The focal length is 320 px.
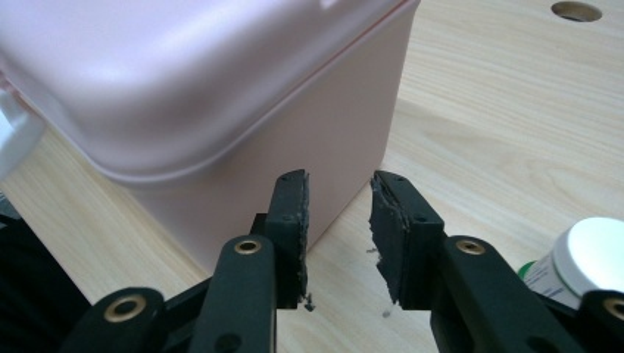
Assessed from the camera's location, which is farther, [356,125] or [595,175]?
[595,175]

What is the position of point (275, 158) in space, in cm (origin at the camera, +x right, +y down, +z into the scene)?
(-1.0, -0.5, 9.5)

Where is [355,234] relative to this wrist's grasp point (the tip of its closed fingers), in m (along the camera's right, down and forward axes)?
(0.020, 0.031, 0.095)

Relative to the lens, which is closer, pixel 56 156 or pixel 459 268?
pixel 459 268

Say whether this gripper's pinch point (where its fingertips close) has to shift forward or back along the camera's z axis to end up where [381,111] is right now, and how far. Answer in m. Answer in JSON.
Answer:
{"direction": "forward", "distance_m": 0.058}

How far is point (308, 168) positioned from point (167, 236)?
13.6 centimetres

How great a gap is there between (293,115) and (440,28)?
13.32 inches

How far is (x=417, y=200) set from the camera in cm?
8.0

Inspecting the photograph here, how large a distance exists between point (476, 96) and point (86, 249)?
0.33 m

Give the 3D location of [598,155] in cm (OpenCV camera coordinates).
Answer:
(21.3, -1.5, 23.6)

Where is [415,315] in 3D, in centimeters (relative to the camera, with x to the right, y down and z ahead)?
(5.7, 7.7, 17.5)

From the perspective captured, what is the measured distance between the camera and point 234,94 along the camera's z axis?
86mm

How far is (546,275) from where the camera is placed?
15.4 centimetres

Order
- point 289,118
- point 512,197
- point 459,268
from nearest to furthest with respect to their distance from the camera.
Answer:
point 459,268
point 289,118
point 512,197

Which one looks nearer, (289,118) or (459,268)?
(459,268)

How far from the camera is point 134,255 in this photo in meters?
0.21

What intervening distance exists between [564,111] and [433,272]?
0.912ft

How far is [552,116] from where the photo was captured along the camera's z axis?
263mm

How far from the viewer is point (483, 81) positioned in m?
0.29

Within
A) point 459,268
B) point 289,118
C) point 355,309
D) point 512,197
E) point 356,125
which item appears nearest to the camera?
point 459,268

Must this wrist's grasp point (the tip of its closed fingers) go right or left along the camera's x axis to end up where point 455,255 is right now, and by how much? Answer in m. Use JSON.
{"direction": "right", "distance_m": 0.020}

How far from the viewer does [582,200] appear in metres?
0.21

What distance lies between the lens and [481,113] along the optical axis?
269 mm

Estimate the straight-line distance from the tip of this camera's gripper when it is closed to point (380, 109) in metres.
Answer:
0.07

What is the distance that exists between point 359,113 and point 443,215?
0.360 feet

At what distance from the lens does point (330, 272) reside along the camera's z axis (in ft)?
0.63

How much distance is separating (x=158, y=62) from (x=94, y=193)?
212mm
